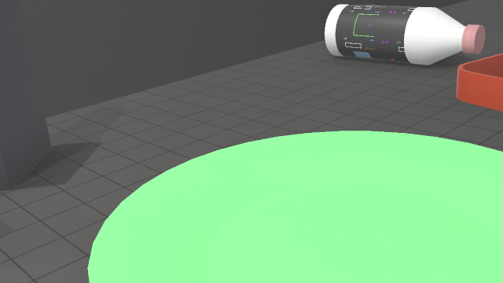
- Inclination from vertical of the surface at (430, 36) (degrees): 10
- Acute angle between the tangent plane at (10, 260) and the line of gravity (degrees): 90
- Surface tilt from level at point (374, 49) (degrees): 66
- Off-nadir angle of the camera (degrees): 69
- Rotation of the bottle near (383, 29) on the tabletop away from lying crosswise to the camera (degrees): 41
